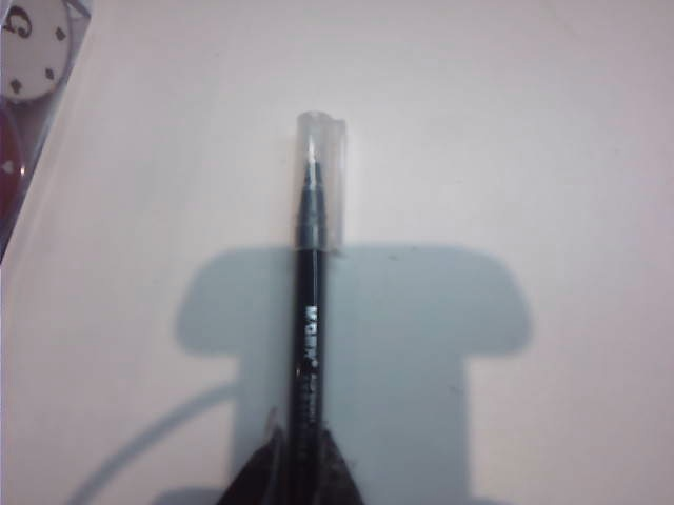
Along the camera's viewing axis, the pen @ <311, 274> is 11.5 cm out.
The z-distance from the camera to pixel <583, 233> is 11.4 cm.
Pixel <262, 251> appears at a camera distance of 12.1 cm.
